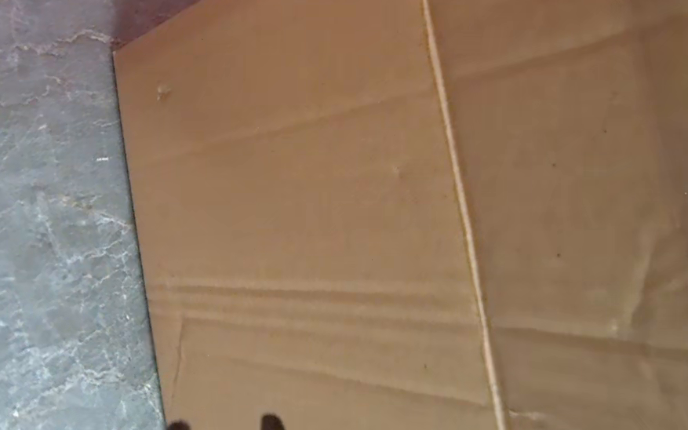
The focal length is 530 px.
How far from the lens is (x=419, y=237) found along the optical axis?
0.516ft

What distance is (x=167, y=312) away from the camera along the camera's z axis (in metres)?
0.242

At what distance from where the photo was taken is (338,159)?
16.9 cm

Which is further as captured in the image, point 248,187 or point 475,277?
point 248,187

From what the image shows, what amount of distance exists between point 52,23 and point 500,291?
212 millimetres

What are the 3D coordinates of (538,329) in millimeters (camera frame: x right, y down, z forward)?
(43, 24, 143)

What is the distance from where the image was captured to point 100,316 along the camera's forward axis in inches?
9.12

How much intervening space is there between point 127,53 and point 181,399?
0.505 ft

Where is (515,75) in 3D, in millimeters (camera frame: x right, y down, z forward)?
(39, -31, 134)

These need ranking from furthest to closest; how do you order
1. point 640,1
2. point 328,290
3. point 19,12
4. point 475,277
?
point 19,12
point 328,290
point 475,277
point 640,1

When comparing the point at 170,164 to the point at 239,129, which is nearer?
the point at 239,129

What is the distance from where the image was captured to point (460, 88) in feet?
0.466

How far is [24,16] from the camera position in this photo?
0.683 feet

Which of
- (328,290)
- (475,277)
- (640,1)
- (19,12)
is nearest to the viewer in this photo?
(640,1)

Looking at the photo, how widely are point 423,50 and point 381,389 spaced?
0.309 feet

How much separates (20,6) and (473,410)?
0.227 meters

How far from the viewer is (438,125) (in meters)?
0.147

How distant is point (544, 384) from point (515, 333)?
12 mm

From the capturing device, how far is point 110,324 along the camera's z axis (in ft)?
0.774

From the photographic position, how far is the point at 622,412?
0.137 m

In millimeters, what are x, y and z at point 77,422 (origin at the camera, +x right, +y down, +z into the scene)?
(-116, 84, 221)

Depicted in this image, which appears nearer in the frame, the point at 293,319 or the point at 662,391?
the point at 662,391

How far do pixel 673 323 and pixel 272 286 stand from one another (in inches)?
4.49
